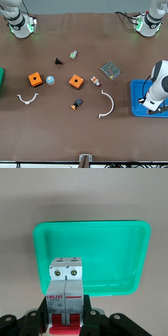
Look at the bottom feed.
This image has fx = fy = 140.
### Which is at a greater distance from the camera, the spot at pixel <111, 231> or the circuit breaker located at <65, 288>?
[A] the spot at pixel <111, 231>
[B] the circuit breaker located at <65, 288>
[A] the spot at pixel <111, 231>

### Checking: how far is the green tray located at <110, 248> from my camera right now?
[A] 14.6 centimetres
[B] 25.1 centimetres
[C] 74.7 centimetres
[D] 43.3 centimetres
[D] 43.3 centimetres

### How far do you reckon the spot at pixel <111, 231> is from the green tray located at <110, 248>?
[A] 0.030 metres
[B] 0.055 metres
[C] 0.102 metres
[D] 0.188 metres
[B] 0.055 metres

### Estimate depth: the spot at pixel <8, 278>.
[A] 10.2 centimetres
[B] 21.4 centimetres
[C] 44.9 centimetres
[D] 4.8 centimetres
[C] 44.9 centimetres

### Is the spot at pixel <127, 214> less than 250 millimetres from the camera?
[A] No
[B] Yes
[A] No

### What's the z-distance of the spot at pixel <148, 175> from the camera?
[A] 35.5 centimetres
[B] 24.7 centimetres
[A] 35.5 centimetres

